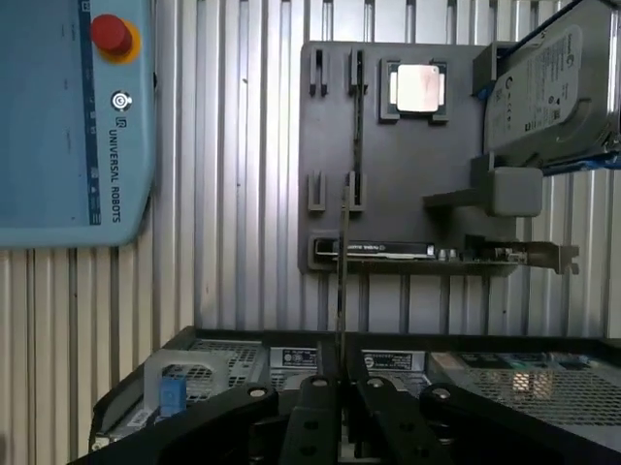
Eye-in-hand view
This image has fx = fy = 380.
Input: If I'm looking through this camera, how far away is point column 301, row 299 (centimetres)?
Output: ~36.6 cm
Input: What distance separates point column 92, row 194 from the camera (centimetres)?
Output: ~32.8 cm
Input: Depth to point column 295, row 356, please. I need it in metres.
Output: ~0.351 m
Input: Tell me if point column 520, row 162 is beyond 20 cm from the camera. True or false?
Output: True
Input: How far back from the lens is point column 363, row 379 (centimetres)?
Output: ~11.3 cm
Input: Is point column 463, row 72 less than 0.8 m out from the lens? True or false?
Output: True
